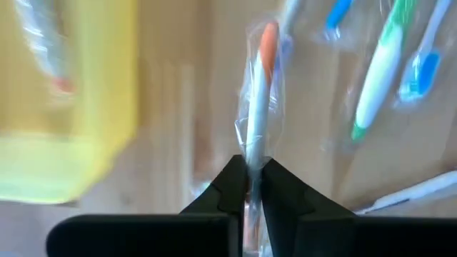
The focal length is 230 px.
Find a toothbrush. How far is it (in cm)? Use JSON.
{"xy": [381, 72], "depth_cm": 14.5}
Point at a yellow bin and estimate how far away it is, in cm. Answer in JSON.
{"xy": [64, 138], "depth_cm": 16.6}
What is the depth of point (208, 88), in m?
0.16
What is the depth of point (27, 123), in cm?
16.7
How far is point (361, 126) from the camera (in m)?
0.16
